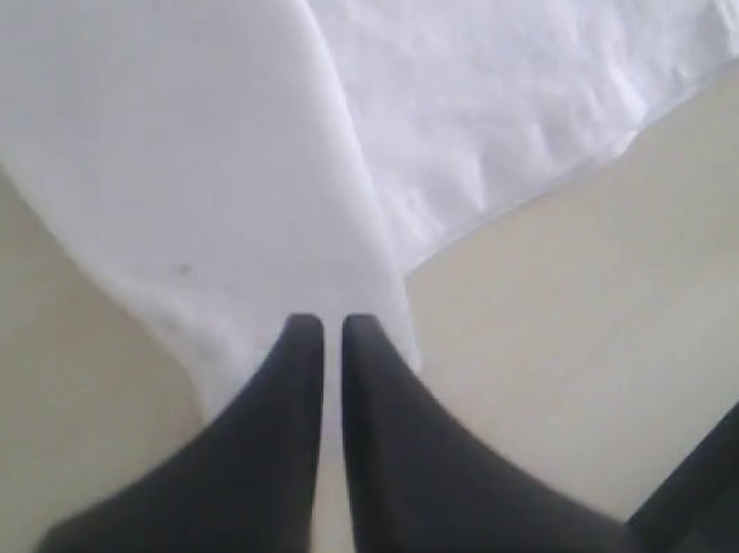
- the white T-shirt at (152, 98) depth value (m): 0.160
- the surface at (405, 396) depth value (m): 0.094
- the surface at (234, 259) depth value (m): 0.180
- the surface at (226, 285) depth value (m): 0.181
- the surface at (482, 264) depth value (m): 0.225
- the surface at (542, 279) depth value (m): 0.242
